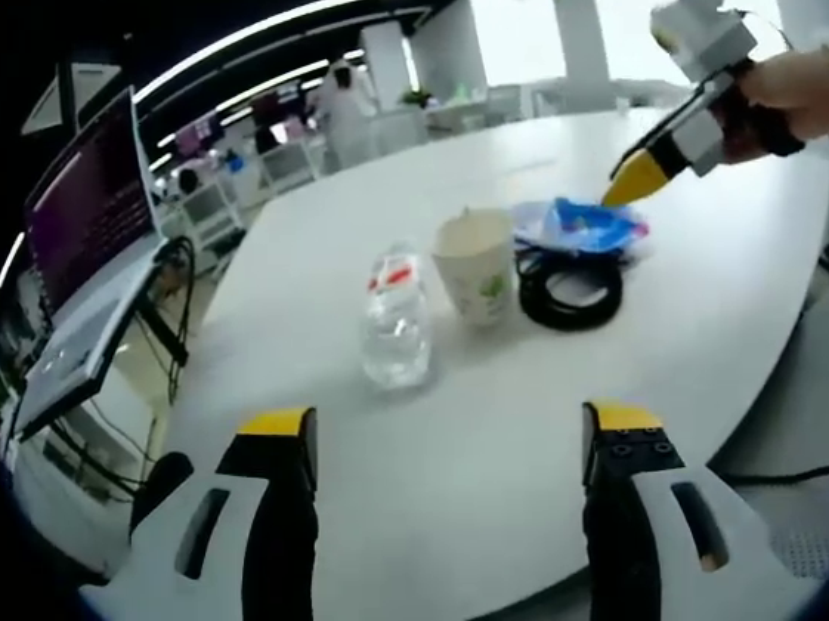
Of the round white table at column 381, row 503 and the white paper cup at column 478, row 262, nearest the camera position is the round white table.
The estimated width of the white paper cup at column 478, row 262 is 57 mm.
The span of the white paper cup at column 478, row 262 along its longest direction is 101 mm.
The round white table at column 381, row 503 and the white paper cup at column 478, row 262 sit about 180 mm from each other.
